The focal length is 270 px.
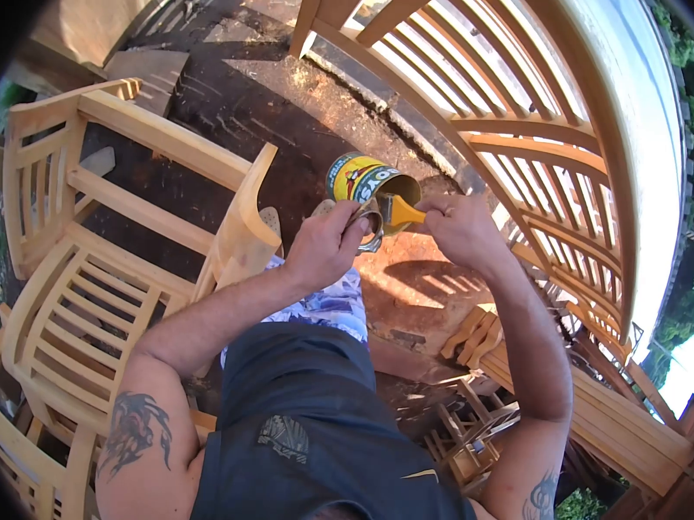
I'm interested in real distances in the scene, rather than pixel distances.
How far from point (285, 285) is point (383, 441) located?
0.720ft

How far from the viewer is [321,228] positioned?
319 mm

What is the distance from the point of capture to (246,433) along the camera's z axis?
195 millimetres

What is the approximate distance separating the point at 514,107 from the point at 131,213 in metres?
1.112

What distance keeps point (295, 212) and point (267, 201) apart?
0.147m

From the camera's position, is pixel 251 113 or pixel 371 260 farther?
pixel 371 260

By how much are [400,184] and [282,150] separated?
2.830 ft

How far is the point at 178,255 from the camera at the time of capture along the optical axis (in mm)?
1179

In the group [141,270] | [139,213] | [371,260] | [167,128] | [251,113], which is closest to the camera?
[167,128]

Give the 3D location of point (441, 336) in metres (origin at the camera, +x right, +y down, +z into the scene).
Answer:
(0.707, 0.570, 1.869)

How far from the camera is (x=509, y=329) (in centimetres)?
27.0

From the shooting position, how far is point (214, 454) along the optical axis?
159 mm

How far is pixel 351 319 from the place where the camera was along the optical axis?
25.69 inches

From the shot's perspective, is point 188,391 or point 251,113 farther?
point 188,391

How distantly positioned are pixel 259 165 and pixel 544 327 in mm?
762

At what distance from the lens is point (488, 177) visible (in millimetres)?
829

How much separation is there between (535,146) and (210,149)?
81.7 centimetres

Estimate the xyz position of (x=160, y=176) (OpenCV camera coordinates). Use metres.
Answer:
(-0.844, -0.384, 0.952)

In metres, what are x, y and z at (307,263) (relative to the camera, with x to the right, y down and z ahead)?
(-0.047, 0.004, 0.324)

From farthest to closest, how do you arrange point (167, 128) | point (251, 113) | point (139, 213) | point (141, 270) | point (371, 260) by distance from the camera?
point (371, 260), point (251, 113), point (141, 270), point (139, 213), point (167, 128)

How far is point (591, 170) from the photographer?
0.356 m

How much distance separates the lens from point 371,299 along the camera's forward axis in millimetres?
1551
